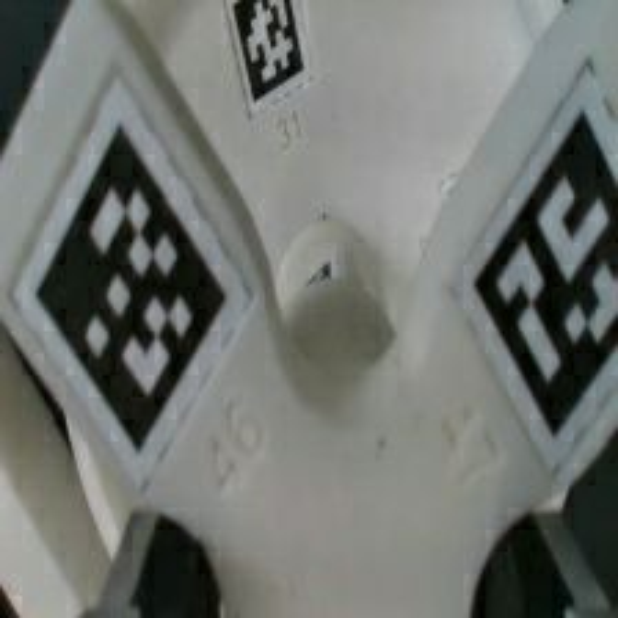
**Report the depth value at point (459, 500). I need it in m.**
Approx. 0.063 metres.

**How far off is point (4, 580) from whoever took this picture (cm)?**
Approx. 16.5 centimetres.

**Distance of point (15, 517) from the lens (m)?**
Approx. 0.162 metres.

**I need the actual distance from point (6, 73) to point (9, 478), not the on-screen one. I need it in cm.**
Approx. 8.6 centimetres.

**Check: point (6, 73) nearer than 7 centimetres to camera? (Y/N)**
N.

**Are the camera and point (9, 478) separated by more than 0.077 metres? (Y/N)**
Y.

